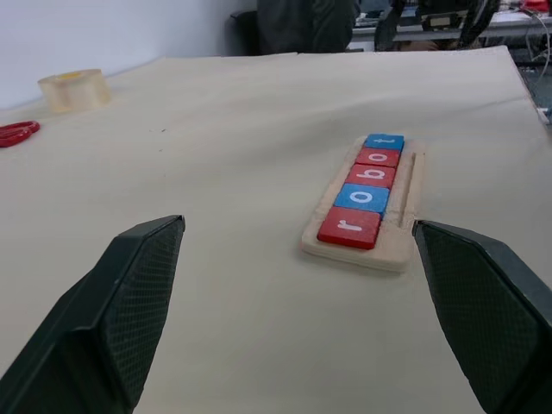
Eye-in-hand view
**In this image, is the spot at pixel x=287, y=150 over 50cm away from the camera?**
No.

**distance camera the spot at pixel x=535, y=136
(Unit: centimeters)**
28.8cm.

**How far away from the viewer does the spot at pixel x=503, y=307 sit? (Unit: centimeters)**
6.4cm.

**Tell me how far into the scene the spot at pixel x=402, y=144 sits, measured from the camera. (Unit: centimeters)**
28.2cm.

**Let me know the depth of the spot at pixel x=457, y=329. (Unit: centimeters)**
7.9cm.

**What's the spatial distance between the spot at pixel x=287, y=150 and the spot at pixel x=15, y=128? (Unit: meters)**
0.380m.

